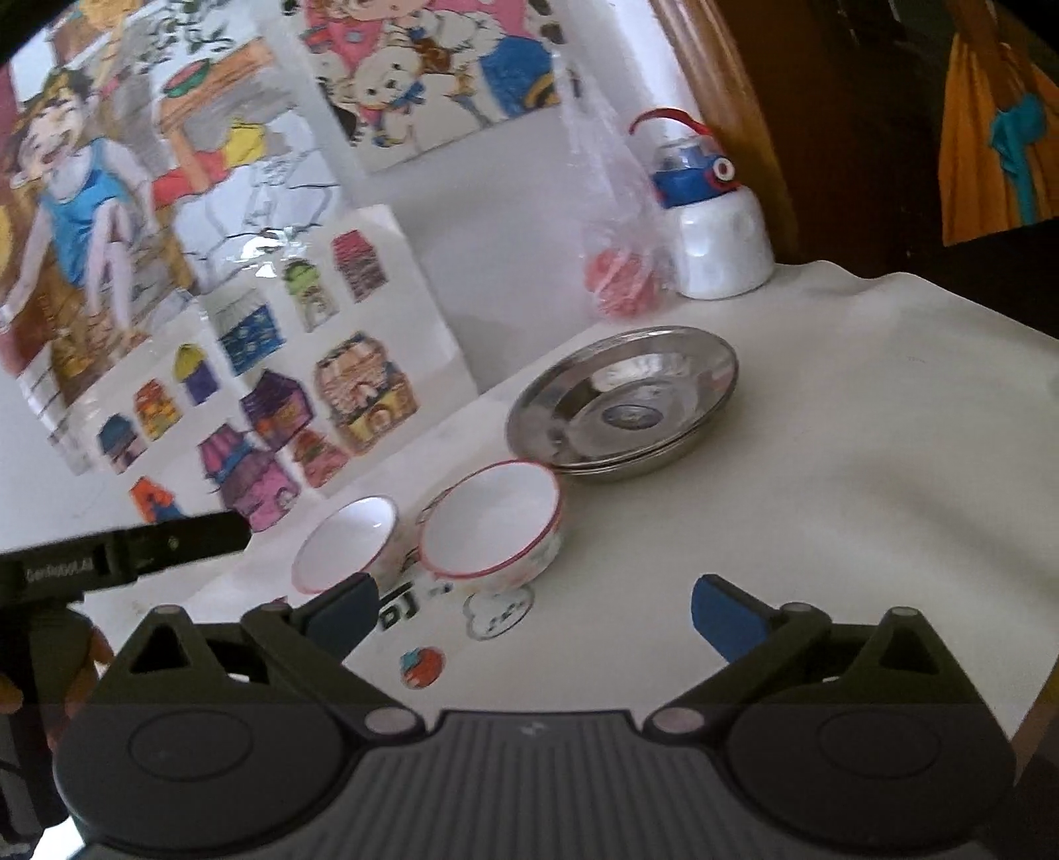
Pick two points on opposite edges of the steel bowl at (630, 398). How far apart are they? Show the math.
Actual size ≈ 15.5 cm
Edges: (509, 444), (737, 368)
Size in pixels = √((737 − 509)² + (444 − 368)²) = 240 px
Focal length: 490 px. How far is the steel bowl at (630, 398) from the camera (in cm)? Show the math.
Distance from the camera = focal length × actual size ÷ size in pixels = 490 × 15.5 ÷ 240 = 31.6 cm
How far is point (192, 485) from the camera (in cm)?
38.4
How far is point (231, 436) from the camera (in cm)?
38.9
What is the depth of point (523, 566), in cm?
23.8
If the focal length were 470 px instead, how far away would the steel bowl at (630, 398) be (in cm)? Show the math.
Distance from the camera = focal length × actual size ÷ size in pixels = 470 × 15.5 ÷ 240 = 30.4 cm
